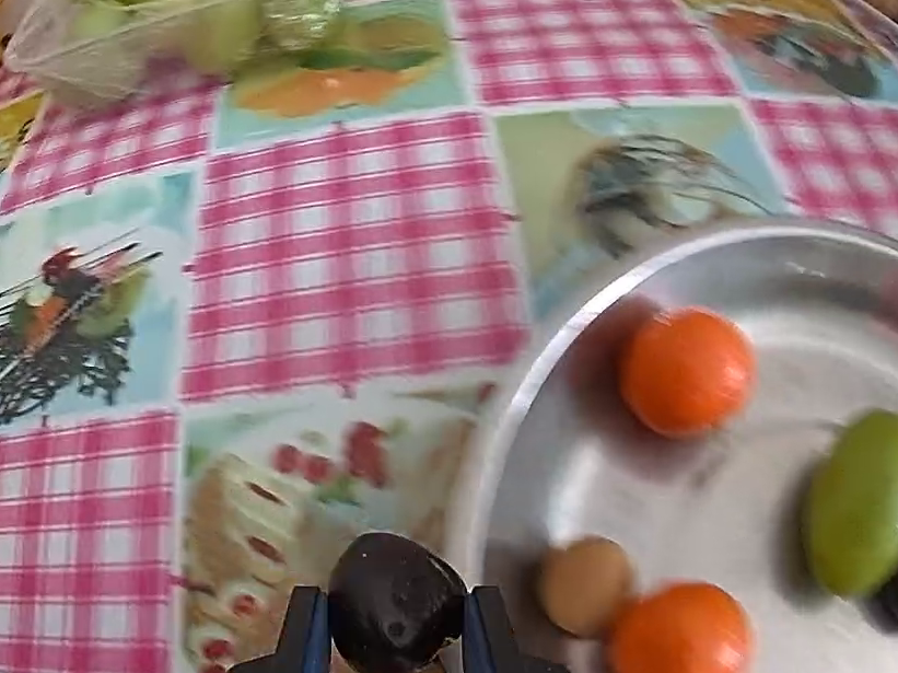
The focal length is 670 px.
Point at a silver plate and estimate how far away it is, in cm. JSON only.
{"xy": [850, 322], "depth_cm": 18.9}
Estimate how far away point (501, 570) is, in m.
0.175
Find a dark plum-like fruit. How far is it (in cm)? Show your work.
Location: (394, 603)
Endpoints: (340, 557), (437, 653)
Size in pixels = √((437 - 340)² + (653 - 557)²) = 136 px
Real size ≈ 2.6 cm
Depth = focal length × real size / size in pixels = 670 × 2.6 / 136 = 12.8 cm
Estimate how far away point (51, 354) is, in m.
0.255
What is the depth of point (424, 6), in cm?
31.1
